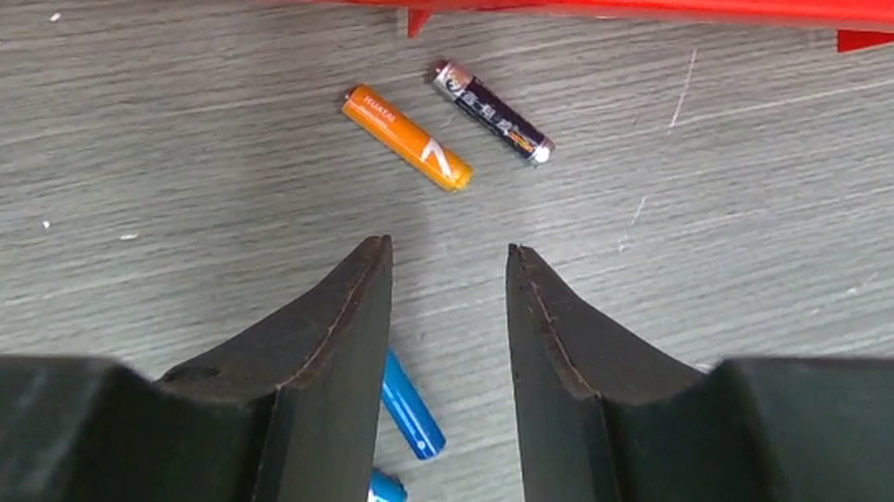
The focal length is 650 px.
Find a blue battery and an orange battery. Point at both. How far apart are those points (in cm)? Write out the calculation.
Blue battery: at (402, 403), depth ~ 18.9 cm
Orange battery: at (366, 106), depth ~ 18.7 cm
Offset across the image ~ 8.7 cm
Depth offset = 18.9 - 18.7 = 0.2 cm
Distance = sqrt(offset across the image**2 + depth offset**2) = sqrt(8.7**2 + 0.2**2) = 8.7 cm
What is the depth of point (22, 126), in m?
0.177
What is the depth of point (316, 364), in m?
0.079
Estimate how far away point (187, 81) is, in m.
0.185
